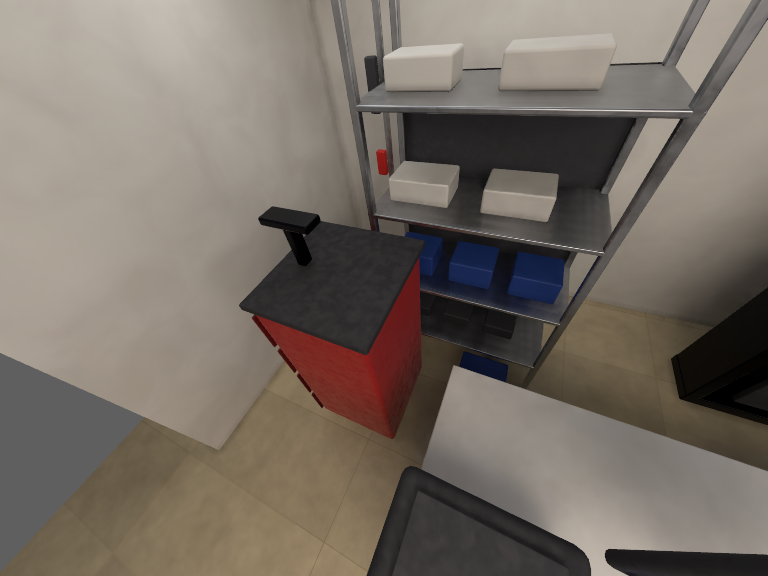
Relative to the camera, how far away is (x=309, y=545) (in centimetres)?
166.7

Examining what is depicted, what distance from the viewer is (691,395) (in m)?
1.892

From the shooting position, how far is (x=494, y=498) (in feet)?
3.740

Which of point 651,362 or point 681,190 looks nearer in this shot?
point 681,190

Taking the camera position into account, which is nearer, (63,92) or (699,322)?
(63,92)

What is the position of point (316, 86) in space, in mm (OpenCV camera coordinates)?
(-502, -1499, 2090)

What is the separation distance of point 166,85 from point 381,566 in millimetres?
2030

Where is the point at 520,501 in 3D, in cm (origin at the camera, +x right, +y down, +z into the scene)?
(54.6, 85.5, 112.5)

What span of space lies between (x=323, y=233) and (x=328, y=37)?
5.049ft

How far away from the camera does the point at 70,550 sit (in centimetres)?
177.8

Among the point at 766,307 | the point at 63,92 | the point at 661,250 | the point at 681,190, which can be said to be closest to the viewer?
the point at 63,92

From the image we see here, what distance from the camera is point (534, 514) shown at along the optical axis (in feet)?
3.590

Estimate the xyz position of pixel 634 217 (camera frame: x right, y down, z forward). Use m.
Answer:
(0.877, -0.247, 0.983)

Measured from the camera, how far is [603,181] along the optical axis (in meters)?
1.370

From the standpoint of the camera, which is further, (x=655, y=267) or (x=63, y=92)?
(x=655, y=267)

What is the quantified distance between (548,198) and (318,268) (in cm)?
104.5

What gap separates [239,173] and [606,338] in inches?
118.16

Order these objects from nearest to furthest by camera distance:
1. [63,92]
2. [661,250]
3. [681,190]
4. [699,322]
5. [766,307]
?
[63,92] < [766,307] < [681,190] < [661,250] < [699,322]

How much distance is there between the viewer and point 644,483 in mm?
1120

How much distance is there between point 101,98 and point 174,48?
0.410 meters

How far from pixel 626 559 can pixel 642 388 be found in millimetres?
1870

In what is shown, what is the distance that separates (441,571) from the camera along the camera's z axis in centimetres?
78.8

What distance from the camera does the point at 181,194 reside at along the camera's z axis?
4.686 feet
